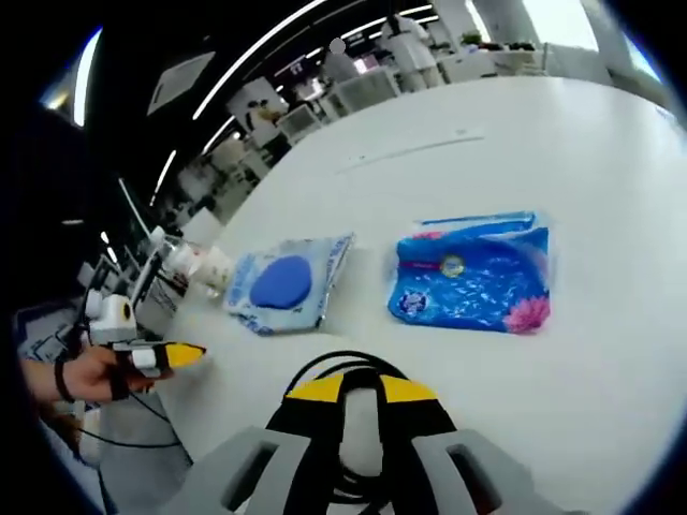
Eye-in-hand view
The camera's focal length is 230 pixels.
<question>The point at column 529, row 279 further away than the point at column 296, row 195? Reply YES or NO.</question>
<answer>NO</answer>
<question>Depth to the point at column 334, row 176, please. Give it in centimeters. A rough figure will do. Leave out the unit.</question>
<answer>43</answer>
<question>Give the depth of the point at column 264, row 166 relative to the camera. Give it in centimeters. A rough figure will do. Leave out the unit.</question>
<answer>352</answer>
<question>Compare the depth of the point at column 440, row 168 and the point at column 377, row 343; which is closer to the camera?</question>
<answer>point at column 377, row 343</answer>
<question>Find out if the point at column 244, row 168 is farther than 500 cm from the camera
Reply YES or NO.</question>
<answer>NO</answer>
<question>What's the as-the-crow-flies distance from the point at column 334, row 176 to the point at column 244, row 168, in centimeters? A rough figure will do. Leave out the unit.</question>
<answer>413</answer>
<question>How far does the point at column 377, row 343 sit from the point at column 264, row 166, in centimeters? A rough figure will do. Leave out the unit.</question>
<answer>416</answer>
